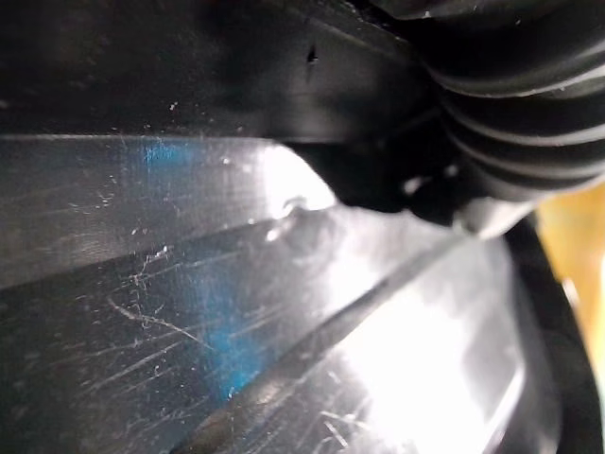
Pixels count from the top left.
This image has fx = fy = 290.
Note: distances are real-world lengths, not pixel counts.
the spot at pixel [218, 190] / the spot at pixel [261, 15] distance: 4.5 cm.
the spot at pixel [218, 190] depth estimate: 8.6 cm.
sensor-to-spot at pixel [261, 15] distance: 6.5 cm.
d(the spot at pixel [100, 234], the spot at pixel [129, 314]): 2.1 cm.
